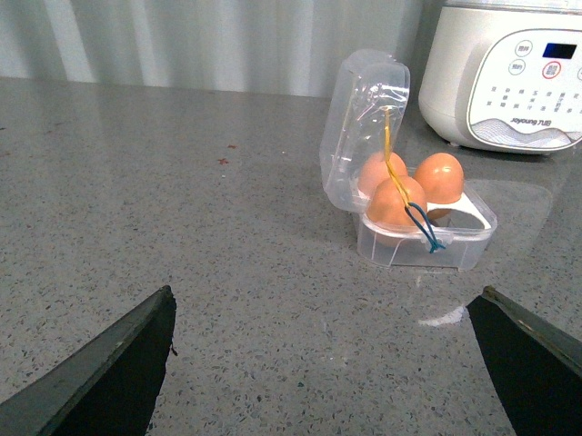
[INFO] the egg located at column 375, row 170 left/right of gripper: Right.
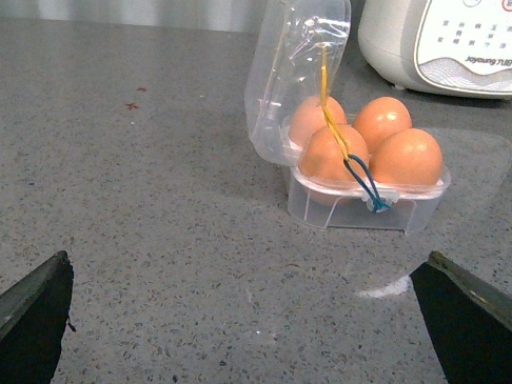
[INFO] the egg located at column 382, row 117 left/right of gripper: Right.
